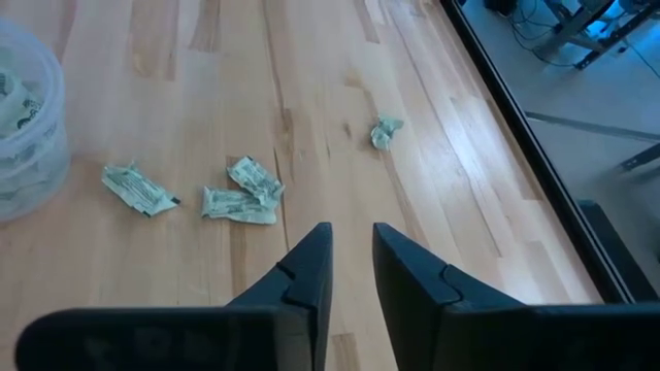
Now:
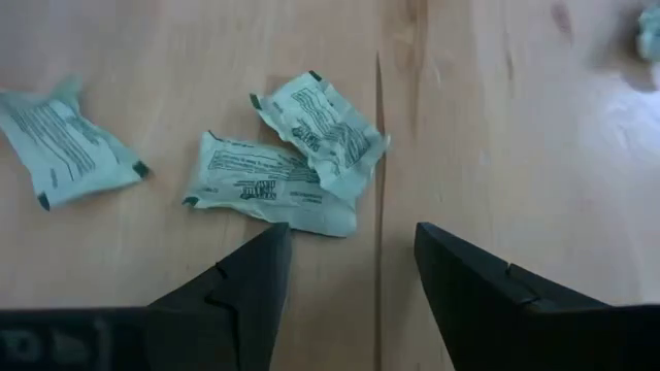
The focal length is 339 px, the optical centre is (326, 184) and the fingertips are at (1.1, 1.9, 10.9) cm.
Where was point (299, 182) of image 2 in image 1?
[251, 204]
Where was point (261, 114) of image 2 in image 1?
[230, 176]
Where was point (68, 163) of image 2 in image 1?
[145, 199]
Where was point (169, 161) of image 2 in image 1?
[187, 196]
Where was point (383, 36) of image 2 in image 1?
[275, 138]
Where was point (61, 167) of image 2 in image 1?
[142, 201]
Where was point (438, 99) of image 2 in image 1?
[301, 166]
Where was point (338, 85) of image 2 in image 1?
[260, 162]
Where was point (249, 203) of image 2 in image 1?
[232, 214]
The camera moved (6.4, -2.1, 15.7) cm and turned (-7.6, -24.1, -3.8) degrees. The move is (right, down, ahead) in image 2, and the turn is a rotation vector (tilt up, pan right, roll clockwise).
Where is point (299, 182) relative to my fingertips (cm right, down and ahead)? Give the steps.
Same point in image 1: (251, 204)
Lens distortion: small
Without the rotation = (251, 204) rotated by (7.6, 24.1, 3.8) degrees = (396, 158)
Disparity in x = 396 - 299 = 97 px
Pixels from centre = 396 - 326 = 70 px
Depth = (focal length * move right - pixels from centre * move ahead) / disparity = (339 * 6.4 - 70 * 15.7) / 97 = (2169.6 - 1099) / 97 = 1070.6 / 97 = 11.0 cm
Right of the camera = (x - centre x) * depth / focal length = (299 - 326) * 11.0 / 339 = -0.9 cm
Down from the camera = (y - centre y) * depth / focal length = (182 - 184) * 11.0 / 339 = -0.1 cm
Offset = (right, down, depth) - fingertips = (-0.9, -0.1, 11.0) - (1.1, 1.9, 10.9) = (-2.0, -2.0, 0.1) cm
If I closed now, would that point be between the fingertips? maybe
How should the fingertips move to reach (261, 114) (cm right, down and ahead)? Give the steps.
Same point in image 1: (230, 176)
Lens distortion: small
Without the rotation = (230, 176) rotated by (7.6, 24.1, 3.8) degrees = (377, 129)
Disparity in x = 377 - 261 = 116 px
Pixels from centre = 377 - 326 = 51 px
Depth = (focal length * move right - pixels from centre * move ahead) / disparity = (339 * 6.4 - 51 * 15.7) / 116 = (2169.6 - 800.7) / 116 = 1368.9 / 116 = 11.8 cm
Right of the camera = (x - centre x) * depth / focal length = (261 - 326) * 11.8 / 339 = -2.3 cm
Down from the camera = (y - centre y) * depth / focal length = (114 - 184) * 11.8 / 339 = -2.4 cm
Offset = (right, down, depth) - fingertips = (-2.3, -2.4, 11.8) - (1.1, 1.9, 10.9) = (-3.4, -4.3, 0.9) cm
If I closed now, would that point be between the fingertips? no
